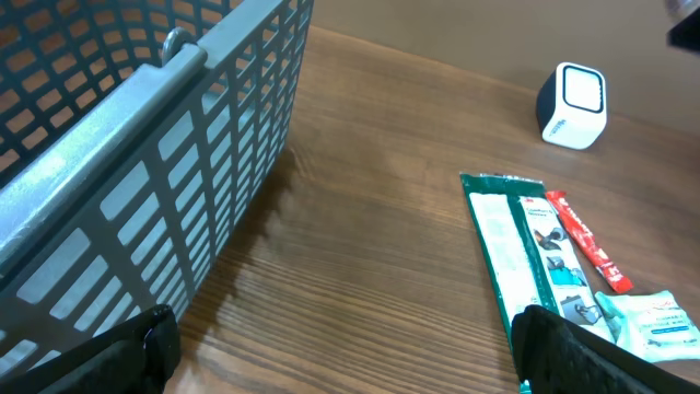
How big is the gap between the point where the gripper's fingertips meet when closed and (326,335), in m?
0.282

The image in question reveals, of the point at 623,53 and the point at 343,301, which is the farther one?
the point at 623,53

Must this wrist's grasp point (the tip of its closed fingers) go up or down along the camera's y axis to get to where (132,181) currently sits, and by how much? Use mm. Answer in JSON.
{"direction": "up", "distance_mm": 42}

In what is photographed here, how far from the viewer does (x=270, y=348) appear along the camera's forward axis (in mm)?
339

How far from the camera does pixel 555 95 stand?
58.2cm

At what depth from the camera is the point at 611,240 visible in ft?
1.639

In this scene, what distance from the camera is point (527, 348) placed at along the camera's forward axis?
9.3 centimetres

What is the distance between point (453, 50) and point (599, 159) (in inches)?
12.78

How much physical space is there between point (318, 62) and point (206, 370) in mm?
503

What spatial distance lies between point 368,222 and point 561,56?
50.6cm

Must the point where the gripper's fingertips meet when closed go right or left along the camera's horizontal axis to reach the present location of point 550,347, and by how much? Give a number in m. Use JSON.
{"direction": "right", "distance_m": 0.048}

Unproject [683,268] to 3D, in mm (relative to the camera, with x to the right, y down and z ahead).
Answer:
(464, 99, 491)

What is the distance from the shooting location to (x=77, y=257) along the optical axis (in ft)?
0.470

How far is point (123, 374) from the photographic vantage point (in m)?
0.075

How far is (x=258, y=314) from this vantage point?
35.5 centimetres

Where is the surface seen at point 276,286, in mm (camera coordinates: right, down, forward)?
(-80, 93, 376)

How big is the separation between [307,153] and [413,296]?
235mm

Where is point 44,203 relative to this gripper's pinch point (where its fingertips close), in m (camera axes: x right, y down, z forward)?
(-0.090, -0.032, 0.009)

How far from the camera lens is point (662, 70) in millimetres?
624

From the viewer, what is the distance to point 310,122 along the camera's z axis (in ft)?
1.742

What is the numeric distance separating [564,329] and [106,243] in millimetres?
177

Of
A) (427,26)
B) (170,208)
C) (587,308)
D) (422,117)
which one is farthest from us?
(427,26)

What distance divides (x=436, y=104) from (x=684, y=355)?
458 millimetres

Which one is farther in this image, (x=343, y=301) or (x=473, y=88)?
(x=473, y=88)

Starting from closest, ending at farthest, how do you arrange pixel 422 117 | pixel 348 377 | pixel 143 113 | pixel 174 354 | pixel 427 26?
pixel 174 354
pixel 143 113
pixel 348 377
pixel 422 117
pixel 427 26

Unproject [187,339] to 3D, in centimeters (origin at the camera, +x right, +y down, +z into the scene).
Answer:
(-15.3, 13.3, 33.1)

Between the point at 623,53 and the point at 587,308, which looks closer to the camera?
the point at 587,308
